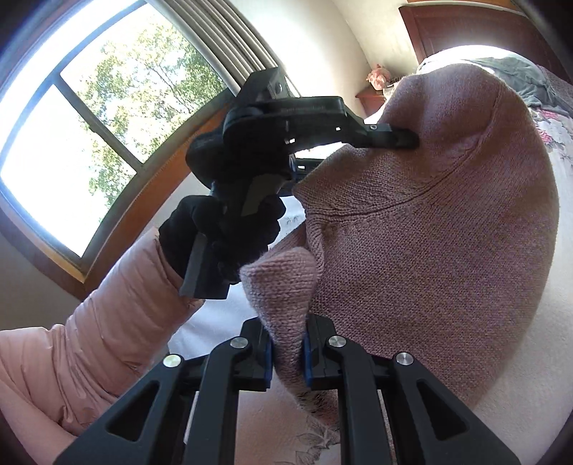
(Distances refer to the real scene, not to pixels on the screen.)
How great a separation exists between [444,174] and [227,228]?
163 millimetres

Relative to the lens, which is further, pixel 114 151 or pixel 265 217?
pixel 114 151

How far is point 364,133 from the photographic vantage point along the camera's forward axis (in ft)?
0.448

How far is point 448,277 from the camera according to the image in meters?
0.109

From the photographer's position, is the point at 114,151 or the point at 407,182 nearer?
the point at 407,182

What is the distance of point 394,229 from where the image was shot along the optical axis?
0.135 m

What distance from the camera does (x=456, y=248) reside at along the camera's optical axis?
11.1 centimetres

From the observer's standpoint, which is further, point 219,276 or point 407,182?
point 219,276

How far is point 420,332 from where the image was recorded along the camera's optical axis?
0.105 m

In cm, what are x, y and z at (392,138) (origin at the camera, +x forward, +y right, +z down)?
(13.8, 8.0, -7.9)

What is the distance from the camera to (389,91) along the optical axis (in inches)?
43.73

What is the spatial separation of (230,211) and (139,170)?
106.6cm

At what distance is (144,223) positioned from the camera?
936 millimetres

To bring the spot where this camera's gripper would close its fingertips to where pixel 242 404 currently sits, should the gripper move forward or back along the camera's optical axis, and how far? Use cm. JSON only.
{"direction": "forward", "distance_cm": 8.8}

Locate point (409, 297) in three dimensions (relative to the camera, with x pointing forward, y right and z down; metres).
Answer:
(0.117, 0.075, 0.033)

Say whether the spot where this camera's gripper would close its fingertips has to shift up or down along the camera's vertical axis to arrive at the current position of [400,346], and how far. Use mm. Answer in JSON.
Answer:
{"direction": "down", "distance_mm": 25}

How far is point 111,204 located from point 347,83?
1.776 metres

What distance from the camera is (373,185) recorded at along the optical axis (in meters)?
0.147

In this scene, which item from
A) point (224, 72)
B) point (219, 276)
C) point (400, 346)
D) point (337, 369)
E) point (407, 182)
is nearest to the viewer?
point (337, 369)

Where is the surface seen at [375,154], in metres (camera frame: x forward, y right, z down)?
(0.151, 0.070, -0.069)

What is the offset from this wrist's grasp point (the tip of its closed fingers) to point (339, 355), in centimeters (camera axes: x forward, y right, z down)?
(-5.9, 1.8, 0.4)

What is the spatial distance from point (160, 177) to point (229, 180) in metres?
1.007

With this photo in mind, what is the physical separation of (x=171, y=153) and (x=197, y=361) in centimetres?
113.8

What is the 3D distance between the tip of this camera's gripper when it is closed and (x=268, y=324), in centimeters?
4.7

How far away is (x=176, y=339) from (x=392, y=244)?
1.509 ft

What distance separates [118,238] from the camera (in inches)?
34.39

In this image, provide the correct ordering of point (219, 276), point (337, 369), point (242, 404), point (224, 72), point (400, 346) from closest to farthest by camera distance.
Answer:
1. point (337, 369)
2. point (400, 346)
3. point (219, 276)
4. point (242, 404)
5. point (224, 72)
